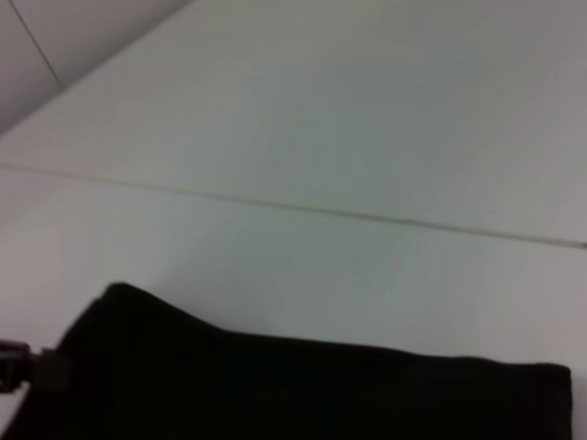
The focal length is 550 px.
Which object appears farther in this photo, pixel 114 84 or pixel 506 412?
pixel 114 84

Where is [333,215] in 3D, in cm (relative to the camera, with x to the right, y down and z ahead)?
(2.5, -0.4, 40.2)

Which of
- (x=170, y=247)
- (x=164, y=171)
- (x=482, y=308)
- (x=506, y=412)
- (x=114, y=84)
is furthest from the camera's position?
(x=114, y=84)

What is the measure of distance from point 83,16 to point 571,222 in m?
0.777

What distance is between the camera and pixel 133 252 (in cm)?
43.7

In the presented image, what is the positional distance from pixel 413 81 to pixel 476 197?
0.191 meters

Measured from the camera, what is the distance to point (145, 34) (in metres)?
0.940

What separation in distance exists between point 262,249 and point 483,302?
0.157 metres

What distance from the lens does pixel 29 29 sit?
0.795m

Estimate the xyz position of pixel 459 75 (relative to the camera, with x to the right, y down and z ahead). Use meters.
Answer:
(0.146, -0.132, 0.507)

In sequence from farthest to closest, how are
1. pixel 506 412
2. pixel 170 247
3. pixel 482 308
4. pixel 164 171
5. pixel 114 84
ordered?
pixel 114 84 → pixel 164 171 → pixel 170 247 → pixel 482 308 → pixel 506 412

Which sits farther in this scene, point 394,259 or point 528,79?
point 528,79

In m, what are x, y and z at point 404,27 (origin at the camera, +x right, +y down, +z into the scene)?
(0.118, -0.216, 0.623)

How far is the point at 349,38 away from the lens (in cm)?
64.6

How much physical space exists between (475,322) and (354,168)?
0.181 meters

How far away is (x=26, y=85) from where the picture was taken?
31.85 inches

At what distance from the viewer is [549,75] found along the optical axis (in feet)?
1.518

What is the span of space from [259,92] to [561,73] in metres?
0.298

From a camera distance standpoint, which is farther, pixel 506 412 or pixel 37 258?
pixel 37 258

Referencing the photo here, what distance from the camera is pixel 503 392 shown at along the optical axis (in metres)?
0.257

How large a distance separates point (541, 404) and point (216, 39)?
2.190 feet

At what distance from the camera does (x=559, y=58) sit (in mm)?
480

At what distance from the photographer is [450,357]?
0.923ft
